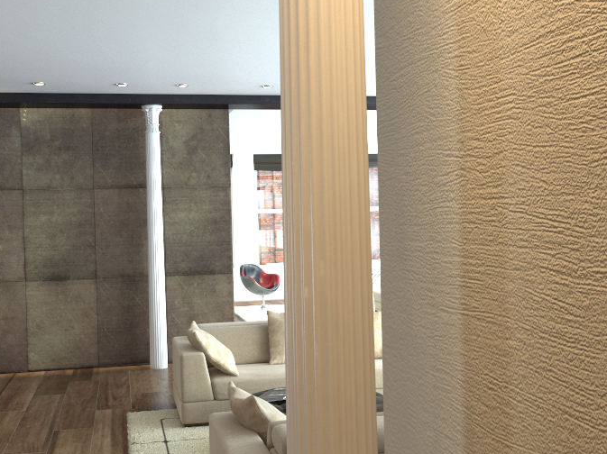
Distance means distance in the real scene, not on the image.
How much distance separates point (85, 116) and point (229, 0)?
4261 mm

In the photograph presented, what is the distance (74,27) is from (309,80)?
4676 millimetres

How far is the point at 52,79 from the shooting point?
25.1 feet

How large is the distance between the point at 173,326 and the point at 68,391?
169cm

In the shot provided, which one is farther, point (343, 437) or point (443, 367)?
point (443, 367)

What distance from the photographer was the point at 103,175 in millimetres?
8925

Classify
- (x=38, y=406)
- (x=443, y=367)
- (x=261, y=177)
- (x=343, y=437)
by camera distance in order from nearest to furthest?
1. (x=343, y=437)
2. (x=443, y=367)
3. (x=38, y=406)
4. (x=261, y=177)

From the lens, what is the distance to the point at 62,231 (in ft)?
29.0

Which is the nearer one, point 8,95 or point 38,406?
point 38,406

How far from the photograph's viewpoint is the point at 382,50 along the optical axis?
2.00 metres

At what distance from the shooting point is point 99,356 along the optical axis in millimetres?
8912

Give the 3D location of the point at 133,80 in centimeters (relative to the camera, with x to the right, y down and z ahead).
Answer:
(-166, -143, 780)

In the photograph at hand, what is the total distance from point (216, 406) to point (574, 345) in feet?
17.1

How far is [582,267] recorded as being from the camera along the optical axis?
117 centimetres

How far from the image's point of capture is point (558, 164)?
122 centimetres

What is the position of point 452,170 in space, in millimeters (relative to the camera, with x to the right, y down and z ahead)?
(298, -113, 1608)

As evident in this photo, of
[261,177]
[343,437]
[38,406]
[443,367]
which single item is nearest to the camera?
[343,437]

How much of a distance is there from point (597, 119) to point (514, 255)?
1.04 feet

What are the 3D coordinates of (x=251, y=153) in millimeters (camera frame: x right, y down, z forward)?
(-1057, -1484, 16164)

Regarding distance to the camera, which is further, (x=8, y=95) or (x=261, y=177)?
(x=261, y=177)

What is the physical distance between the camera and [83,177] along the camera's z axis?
349 inches

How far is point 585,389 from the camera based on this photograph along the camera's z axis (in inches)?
45.8

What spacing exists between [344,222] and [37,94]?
7.59 metres
